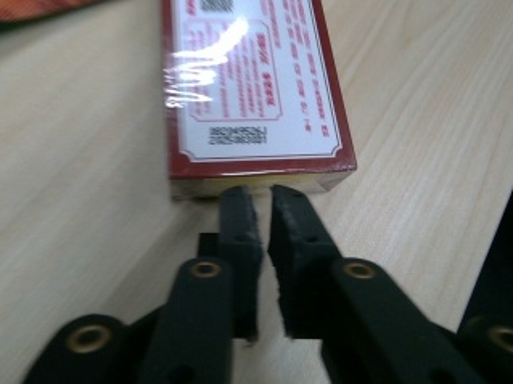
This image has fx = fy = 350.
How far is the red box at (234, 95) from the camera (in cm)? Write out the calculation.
True span ≈ 5.7 cm
Edge pixels: (164, 100), (340, 90)
Apparent span = √((340 − 164)² + (100 − 90)²) = 176 px
Depth = focal length × true span / apparent span = 350 × 5.7 / 176 = 11.3 cm
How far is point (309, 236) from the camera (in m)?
0.077
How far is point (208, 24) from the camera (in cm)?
11.5
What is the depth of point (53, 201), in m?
0.120
